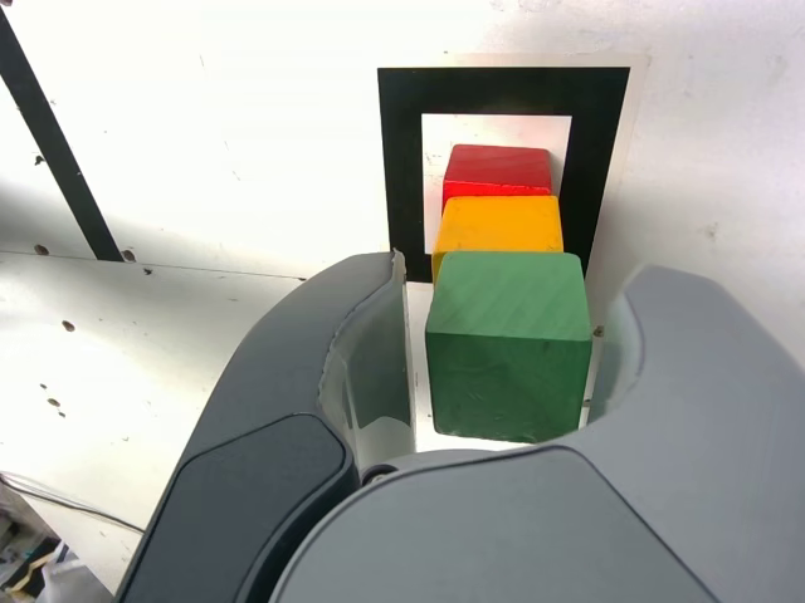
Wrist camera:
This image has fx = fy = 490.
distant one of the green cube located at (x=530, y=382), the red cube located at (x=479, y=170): red cube
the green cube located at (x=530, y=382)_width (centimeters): 3.6
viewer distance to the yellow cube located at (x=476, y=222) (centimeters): 16.5
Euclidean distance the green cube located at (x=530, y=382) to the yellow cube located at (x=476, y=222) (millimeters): 69
